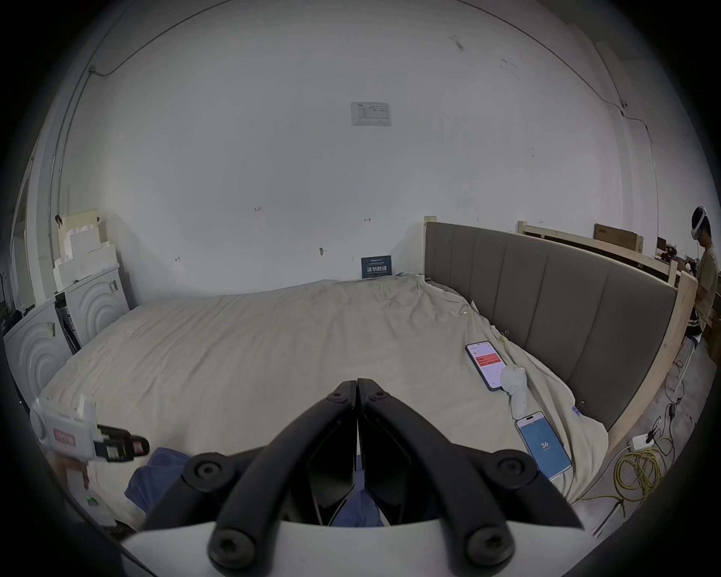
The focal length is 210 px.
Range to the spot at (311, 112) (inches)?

35.5 inches.

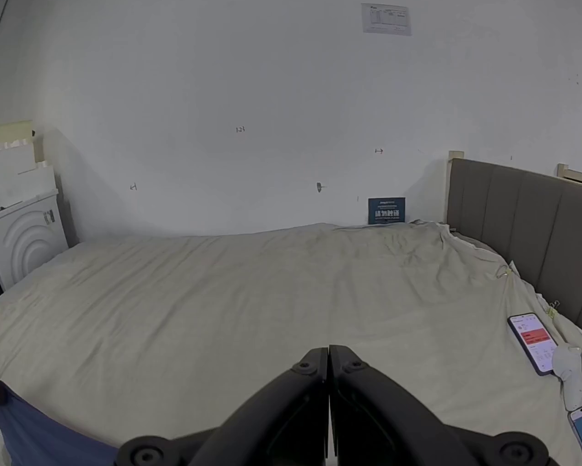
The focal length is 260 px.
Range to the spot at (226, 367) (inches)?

17.1 inches.

